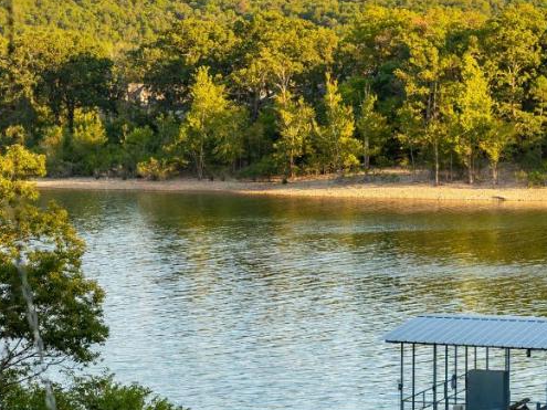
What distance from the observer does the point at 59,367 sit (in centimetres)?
2855

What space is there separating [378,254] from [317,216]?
65.3 ft

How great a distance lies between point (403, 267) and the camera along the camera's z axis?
175 feet

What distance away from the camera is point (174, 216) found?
7808 centimetres

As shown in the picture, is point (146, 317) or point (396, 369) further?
point (146, 317)

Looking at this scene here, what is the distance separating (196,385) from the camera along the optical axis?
3135cm

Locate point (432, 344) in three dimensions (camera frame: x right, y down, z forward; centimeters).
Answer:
(268, 236, 2438)

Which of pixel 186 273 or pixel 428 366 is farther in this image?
pixel 186 273

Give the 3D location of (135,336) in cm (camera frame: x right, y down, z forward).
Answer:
(-372, 355, 3819)

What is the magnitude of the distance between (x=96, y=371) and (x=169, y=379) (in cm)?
182

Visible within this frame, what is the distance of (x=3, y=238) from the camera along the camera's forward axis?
26.7 m

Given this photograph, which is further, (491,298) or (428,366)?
(491,298)

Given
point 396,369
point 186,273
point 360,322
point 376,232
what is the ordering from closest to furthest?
point 396,369
point 360,322
point 186,273
point 376,232

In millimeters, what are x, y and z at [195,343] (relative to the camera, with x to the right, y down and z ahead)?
(-2062, 3636, 37396)

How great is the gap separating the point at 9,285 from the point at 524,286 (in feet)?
85.1

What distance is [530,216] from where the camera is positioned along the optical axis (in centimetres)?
7795

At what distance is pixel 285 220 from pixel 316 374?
42.6 metres

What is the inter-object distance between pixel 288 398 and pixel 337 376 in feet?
9.32

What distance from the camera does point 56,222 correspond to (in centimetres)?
2683

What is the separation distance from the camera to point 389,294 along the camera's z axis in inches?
1826

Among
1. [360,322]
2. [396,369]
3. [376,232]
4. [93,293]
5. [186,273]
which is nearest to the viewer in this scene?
[93,293]

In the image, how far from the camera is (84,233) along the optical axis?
216 feet

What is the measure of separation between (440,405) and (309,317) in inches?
470
